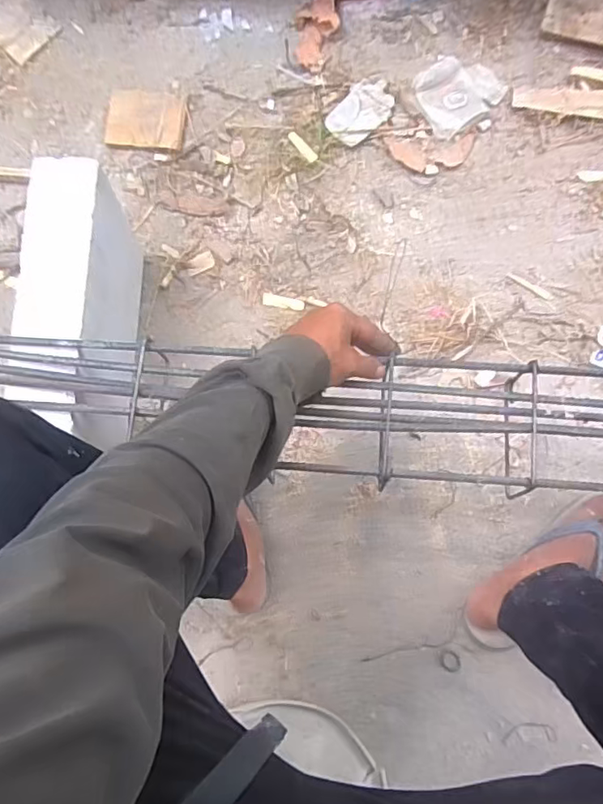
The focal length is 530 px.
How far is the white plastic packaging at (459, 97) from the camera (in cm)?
81.3
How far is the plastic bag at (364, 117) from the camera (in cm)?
80.9
